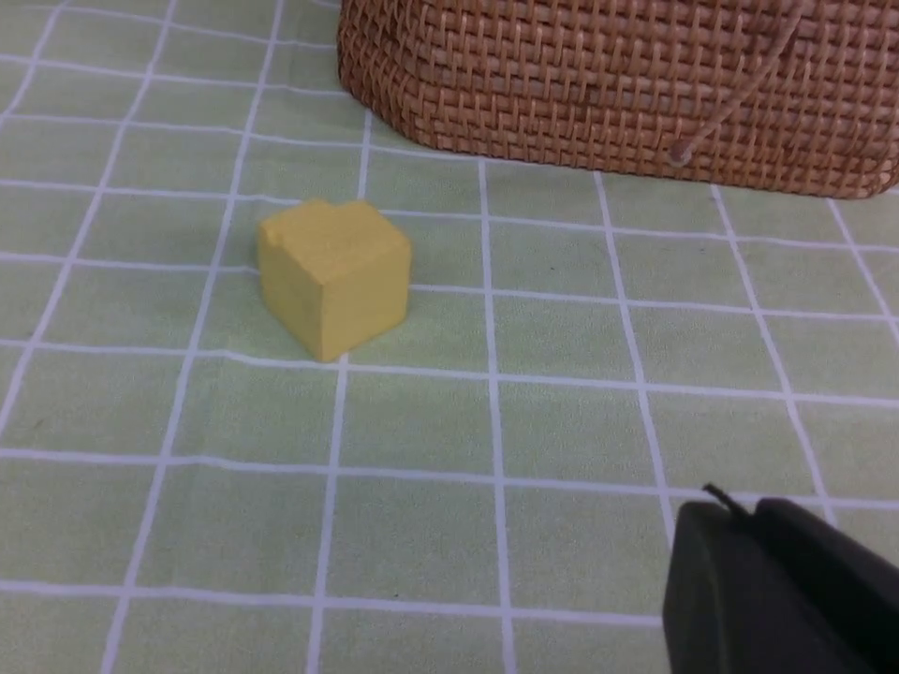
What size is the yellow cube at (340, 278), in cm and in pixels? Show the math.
Actual span: about 4.7 cm
Opposite edges: (300, 205), (373, 337)
Span in pixels = sqrt((373 - 300)^2 + (337 - 205)^2) = 151 px
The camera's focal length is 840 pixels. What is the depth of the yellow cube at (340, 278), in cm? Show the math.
Depth = focal length * actual span / span in pixels = 840 * 4.7 / 151 = 26.1 cm
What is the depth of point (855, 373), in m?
0.28
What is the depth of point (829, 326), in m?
0.30
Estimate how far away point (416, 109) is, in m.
0.33
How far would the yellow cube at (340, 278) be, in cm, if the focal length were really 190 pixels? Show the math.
Depth = focal length * actual span / span in pixels = 190 * 4.7 / 151 = 5.9 cm
